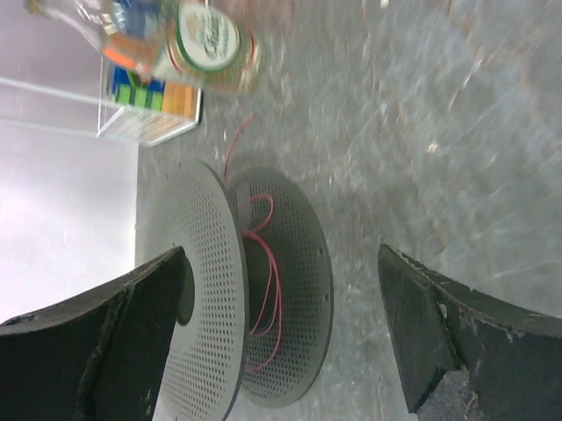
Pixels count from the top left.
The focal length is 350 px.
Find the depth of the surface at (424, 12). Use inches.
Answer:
~7.0 in.
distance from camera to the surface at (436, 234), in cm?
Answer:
~16.9 cm.
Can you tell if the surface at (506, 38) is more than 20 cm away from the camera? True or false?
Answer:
False.
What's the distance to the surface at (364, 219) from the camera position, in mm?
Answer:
~206 mm.
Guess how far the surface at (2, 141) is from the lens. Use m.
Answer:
~0.549 m.
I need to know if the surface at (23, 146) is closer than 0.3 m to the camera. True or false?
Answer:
False.
